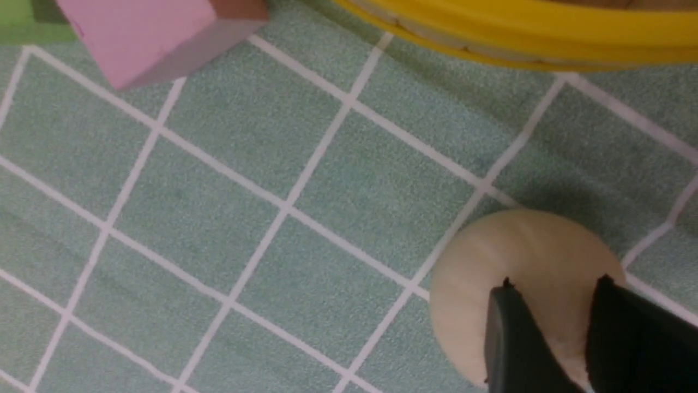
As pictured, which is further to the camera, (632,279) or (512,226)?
(632,279)

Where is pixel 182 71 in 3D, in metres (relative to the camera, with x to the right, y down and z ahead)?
(-0.051, -0.039, 0.143)

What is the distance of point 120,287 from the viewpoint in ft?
0.58

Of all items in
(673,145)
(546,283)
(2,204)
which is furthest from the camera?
(2,204)

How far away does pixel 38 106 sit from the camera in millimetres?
163

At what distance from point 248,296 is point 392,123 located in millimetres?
77

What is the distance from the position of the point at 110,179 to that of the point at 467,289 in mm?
122

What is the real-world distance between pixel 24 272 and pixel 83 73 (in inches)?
3.03

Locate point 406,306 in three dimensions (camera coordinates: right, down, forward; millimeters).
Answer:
(16, 34, 165)

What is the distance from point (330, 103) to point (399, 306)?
7.0 centimetres

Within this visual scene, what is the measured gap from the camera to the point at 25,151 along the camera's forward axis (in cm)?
16.7

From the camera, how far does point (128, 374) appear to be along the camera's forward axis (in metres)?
0.18

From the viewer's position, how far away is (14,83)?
0.532ft

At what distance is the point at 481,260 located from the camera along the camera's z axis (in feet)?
0.41

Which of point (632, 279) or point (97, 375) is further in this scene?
point (97, 375)

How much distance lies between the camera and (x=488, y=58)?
0.13 meters

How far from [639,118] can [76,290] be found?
0.20 meters

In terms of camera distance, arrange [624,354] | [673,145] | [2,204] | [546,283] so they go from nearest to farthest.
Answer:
[624,354] → [546,283] → [673,145] → [2,204]

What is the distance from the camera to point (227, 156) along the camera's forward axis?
6.31 inches

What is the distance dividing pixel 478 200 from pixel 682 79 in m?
0.07

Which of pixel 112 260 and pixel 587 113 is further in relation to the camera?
pixel 112 260

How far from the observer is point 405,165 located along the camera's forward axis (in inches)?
6.11

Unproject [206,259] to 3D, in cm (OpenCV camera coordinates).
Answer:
(-5.2, 1.9, 17.0)
